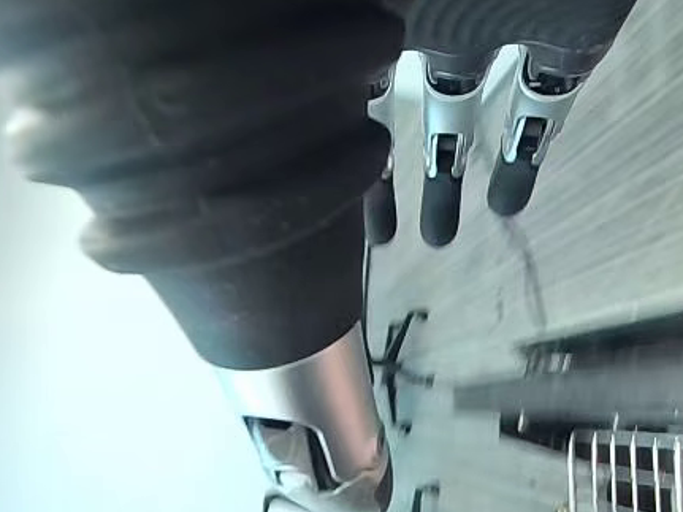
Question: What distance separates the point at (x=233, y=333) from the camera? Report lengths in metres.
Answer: Looks like 0.077 m.

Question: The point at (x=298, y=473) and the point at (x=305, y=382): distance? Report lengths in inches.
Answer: 2.8 in or so.

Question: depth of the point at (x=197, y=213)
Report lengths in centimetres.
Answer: Roughly 6.1 cm from the viewpoint.

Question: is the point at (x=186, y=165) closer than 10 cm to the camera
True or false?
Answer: true

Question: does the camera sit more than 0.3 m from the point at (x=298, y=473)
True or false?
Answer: false

